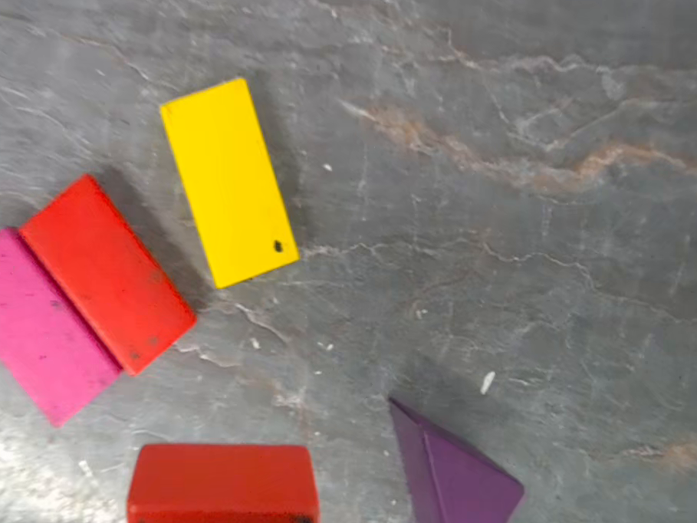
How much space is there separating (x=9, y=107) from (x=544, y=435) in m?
0.231

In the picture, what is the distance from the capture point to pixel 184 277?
0.179 metres

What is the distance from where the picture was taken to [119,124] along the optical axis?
17.0 centimetres

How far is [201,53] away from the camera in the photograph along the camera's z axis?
178 millimetres

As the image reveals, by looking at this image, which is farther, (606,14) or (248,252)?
(606,14)

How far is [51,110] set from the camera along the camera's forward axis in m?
0.163

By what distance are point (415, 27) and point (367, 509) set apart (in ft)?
0.554

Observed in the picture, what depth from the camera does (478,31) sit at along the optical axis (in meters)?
0.209

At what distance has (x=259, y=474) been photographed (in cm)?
8.4

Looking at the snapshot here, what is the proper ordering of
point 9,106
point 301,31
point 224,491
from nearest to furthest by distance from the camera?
point 224,491
point 9,106
point 301,31

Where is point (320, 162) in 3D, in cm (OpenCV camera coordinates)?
(-1.2, -3.4, 19.2)

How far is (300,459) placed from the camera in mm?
89

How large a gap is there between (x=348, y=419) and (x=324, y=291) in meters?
0.046

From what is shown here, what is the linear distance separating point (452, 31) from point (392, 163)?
50 millimetres

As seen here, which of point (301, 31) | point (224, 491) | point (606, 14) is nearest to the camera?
point (224, 491)

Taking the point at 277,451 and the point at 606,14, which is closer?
the point at 277,451

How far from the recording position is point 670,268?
0.237 m

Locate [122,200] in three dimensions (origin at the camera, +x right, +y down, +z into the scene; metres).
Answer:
(-0.081, -0.021, 0.171)

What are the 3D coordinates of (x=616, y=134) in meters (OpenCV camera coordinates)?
(0.096, -0.044, 0.227)

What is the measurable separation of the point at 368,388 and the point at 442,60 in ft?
0.381

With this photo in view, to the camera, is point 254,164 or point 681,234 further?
point 681,234

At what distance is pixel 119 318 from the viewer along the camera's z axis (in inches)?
6.25

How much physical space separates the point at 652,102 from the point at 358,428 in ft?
0.525
